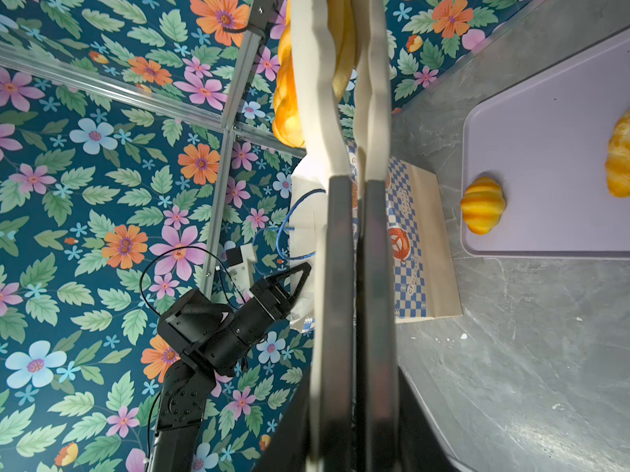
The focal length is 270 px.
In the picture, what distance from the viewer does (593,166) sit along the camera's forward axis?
29.8cm

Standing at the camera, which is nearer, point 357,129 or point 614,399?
point 357,129

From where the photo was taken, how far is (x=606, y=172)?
0.939 ft

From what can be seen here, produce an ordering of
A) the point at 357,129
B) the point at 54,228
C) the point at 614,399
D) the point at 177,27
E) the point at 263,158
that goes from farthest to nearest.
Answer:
the point at 263,158 → the point at 54,228 → the point at 177,27 → the point at 614,399 → the point at 357,129

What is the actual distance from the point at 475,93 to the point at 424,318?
422 mm

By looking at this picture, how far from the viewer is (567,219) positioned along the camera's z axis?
0.320m

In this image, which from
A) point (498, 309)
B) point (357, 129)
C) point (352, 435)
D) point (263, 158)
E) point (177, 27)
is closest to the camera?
point (352, 435)

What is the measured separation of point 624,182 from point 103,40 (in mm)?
956

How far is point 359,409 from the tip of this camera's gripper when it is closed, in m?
0.033

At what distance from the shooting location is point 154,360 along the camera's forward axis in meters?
0.752

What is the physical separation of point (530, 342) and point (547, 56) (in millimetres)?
419

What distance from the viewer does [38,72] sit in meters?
0.717

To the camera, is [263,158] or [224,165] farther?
[263,158]

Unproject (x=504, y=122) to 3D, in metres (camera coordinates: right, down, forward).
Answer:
(0.333, -0.188, 0.417)

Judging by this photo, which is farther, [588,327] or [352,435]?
[588,327]

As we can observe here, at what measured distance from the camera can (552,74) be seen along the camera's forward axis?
35.3cm

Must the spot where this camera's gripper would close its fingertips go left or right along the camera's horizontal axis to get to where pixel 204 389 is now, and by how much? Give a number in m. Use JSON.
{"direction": "left", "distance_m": 0.167}

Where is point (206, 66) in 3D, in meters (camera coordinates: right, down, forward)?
(-0.255, -0.386, 0.673)

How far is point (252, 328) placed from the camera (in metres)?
0.442

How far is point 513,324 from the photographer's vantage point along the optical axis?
0.374 meters

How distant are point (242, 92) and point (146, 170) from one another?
344 mm

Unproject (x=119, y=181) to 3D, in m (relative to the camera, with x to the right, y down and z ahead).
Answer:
(-0.502, -0.135, 0.772)

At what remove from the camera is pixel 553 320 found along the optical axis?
1.070ft

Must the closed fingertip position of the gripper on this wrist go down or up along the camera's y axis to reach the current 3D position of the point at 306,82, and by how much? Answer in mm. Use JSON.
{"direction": "up", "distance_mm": 99}

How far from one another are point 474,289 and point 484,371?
12.5 centimetres

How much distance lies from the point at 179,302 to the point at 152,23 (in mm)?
536

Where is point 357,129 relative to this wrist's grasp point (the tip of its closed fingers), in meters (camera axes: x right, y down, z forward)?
(0.004, -0.085, 0.002)
